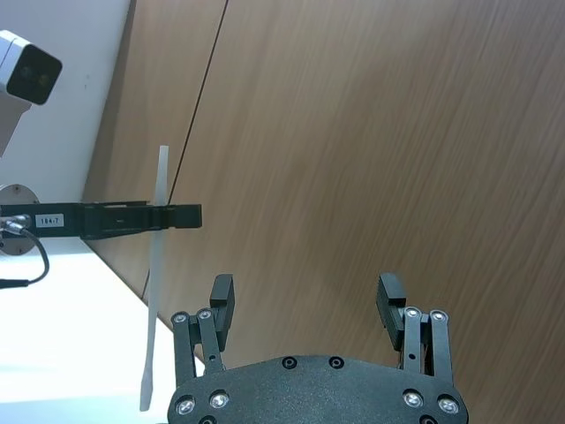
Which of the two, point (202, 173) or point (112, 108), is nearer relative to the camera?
point (202, 173)

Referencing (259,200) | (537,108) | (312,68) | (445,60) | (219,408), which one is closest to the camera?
(219,408)

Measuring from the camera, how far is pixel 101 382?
473mm

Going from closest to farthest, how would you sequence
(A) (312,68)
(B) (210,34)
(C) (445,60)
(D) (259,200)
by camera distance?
(C) (445,60)
(A) (312,68)
(D) (259,200)
(B) (210,34)

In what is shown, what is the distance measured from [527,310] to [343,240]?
0.186m

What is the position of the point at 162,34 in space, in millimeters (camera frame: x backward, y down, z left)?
(-657, -338, 226)

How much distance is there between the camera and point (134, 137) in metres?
0.712

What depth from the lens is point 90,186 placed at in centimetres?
83.4

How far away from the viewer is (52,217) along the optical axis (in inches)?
9.61

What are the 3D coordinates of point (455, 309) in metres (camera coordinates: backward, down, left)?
(-0.328, 0.092, -0.166)

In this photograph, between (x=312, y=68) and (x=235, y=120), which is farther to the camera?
(x=235, y=120)

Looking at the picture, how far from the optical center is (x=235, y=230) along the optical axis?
1.719ft

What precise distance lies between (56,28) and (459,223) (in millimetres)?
803

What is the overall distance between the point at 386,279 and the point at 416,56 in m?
0.297

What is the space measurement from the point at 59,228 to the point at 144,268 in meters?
0.476

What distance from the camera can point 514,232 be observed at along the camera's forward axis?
299 millimetres

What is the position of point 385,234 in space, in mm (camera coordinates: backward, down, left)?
(-378, 24, -113)

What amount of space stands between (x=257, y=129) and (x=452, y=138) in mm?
265

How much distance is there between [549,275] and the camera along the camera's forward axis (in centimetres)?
28.3

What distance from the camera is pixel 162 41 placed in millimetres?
657

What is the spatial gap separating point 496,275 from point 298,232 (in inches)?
8.80

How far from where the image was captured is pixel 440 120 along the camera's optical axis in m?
0.344

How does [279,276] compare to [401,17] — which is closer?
[401,17]
